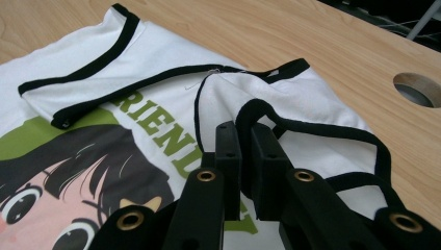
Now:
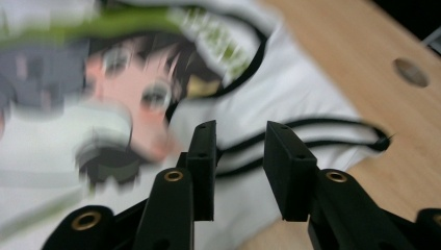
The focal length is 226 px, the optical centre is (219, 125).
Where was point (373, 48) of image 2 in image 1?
[364, 69]
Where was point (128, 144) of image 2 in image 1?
out of view
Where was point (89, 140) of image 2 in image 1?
out of view
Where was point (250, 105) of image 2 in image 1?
hidden
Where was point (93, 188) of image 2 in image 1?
out of view
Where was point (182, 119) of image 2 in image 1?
out of view
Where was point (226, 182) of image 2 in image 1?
out of view
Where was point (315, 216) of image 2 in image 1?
on the gripper
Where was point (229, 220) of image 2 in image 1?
out of view
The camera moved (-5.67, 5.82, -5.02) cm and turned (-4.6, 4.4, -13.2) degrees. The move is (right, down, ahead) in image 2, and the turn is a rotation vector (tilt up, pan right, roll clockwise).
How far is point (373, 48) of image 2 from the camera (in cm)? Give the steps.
Match in image 1: (364, 69)
Lens distortion: small
Without the rotation = (364, 69) rotated by (4.6, -4.4, 13.2) degrees = (353, 85)
Parallax in y = 85 - 48 = 37 px
Pixels from centre = 85 - 125 = -40 px
Depth = (focal length * move down - pixels from centre * move ahead) / parallax = (226 * 5.82 - (-40) * (-5.02)) / 37 = (1315.32 - 200.8) / 37 = 1114.52 / 37 = 30.1 cm
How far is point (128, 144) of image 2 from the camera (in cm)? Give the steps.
Match in image 1: out of view, so can't triangulate
Estimated depth ~ 15.4 cm
